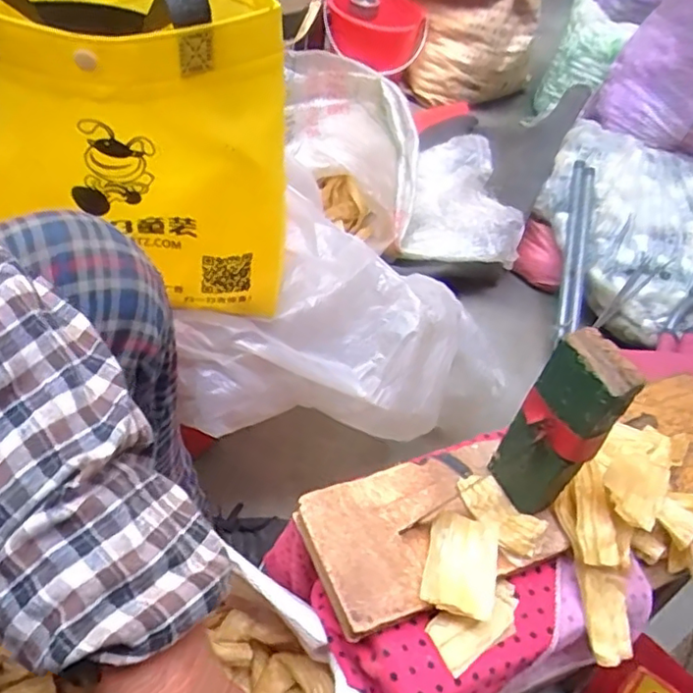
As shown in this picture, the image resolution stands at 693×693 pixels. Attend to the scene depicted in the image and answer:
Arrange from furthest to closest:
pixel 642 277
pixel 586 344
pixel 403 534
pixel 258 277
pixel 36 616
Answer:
1. pixel 642 277
2. pixel 258 277
3. pixel 403 534
4. pixel 586 344
5. pixel 36 616

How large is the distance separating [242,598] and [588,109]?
4.085ft

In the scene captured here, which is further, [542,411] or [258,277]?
[258,277]

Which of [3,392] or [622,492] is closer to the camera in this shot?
[3,392]

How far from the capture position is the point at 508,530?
13.36 inches

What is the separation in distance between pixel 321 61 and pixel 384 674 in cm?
108.1

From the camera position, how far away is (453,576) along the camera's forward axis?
1.045ft

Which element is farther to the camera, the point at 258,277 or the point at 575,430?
the point at 258,277

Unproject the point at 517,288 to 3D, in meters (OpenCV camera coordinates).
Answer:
(0.307, -0.105, 1.113)

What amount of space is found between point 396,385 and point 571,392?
0.311 metres

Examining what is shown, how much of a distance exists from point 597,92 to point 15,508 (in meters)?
1.359

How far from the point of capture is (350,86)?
3.623 feet

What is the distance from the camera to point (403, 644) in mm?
315

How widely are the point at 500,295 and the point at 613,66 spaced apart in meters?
0.585

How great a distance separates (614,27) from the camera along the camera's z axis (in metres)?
1.340

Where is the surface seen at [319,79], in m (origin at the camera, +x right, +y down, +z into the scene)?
(-0.048, -0.476, 1.104)

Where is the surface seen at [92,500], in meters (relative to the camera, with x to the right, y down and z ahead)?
(-0.105, 0.064, 0.257)

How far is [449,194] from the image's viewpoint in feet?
3.500

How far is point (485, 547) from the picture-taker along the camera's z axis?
1.091 ft

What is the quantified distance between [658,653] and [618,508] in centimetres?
49.2

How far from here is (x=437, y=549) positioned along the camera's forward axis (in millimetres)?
327

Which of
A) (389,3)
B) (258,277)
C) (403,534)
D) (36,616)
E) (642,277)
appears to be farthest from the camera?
(389,3)

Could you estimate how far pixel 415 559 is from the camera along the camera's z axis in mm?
328
